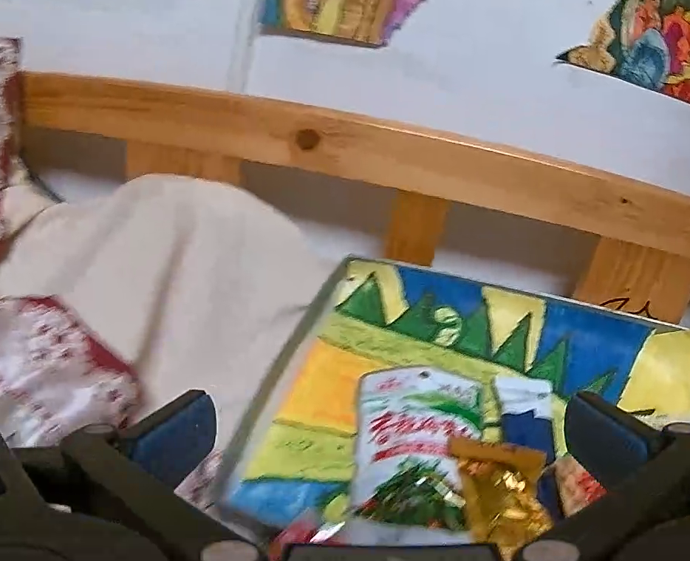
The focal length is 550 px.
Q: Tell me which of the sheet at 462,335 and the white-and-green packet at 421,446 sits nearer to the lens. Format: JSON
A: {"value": "white-and-green packet"}
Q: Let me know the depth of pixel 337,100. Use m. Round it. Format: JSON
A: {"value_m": 0.51}
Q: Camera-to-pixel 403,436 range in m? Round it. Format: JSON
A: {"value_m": 0.34}
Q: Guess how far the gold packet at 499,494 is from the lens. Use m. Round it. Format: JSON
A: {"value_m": 0.30}
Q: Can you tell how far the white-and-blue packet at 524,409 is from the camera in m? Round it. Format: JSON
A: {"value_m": 0.37}
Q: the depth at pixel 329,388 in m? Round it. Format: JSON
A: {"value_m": 0.40}
